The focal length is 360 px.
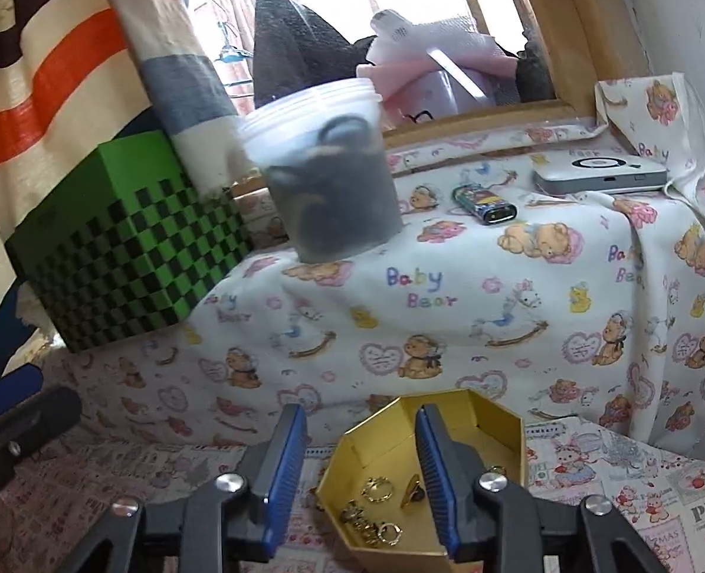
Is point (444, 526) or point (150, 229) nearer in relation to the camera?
point (444, 526)

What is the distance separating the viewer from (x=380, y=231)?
0.733ft

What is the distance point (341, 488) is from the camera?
20.6cm

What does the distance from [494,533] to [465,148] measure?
273 mm

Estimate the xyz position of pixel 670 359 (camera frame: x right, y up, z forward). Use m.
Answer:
(0.229, -0.046, 0.181)

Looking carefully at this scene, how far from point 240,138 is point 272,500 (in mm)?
205

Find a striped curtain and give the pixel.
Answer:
[39,71]

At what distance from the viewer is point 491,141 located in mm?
262

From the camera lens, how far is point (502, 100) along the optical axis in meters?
0.348

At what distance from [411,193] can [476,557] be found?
0.857 ft

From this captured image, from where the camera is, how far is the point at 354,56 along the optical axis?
0.422 m

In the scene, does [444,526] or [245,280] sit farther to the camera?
[245,280]

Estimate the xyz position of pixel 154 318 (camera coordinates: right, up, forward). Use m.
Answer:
(-0.139, -0.020, 0.225)

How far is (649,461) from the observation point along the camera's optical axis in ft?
0.536

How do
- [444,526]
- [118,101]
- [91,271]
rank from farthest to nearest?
[118,101]
[91,271]
[444,526]

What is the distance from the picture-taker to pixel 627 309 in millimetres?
181

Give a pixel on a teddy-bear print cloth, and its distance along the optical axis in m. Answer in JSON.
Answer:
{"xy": [482, 307], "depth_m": 0.192}

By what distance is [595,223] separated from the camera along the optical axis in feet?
0.542

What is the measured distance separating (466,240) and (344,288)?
7.5cm
